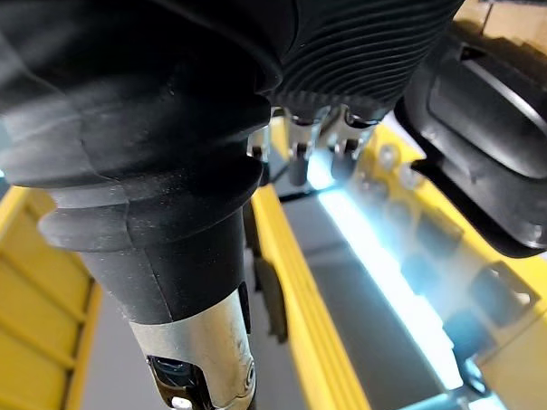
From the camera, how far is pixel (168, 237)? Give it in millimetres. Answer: Approximately 65 millimetres.
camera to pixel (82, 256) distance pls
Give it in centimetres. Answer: About 7.0 centimetres from the camera.
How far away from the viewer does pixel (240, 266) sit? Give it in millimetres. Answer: It's about 94 millimetres away.
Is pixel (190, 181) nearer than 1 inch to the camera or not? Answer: nope
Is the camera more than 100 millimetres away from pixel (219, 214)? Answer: nope
